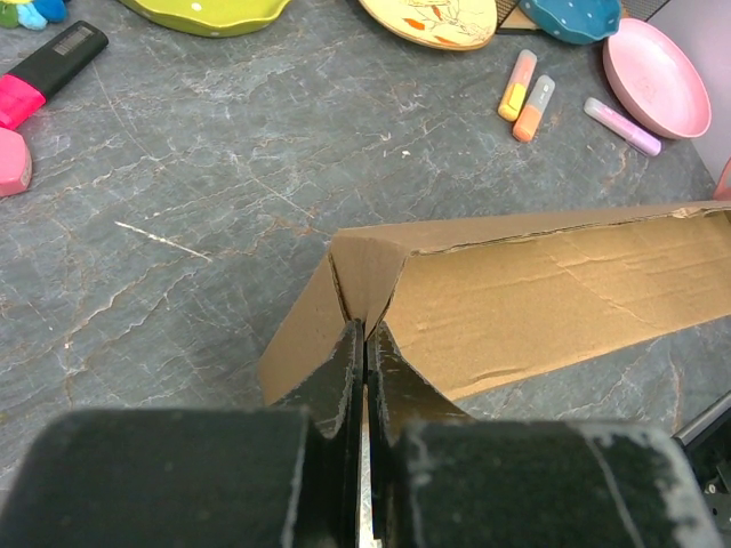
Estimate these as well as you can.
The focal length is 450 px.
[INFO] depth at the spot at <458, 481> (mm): 31
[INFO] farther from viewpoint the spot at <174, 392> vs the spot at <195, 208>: spot at <195, 208>
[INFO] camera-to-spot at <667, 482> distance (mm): 31
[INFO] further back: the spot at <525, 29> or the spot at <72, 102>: spot at <525, 29>
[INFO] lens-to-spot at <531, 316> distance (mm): 183
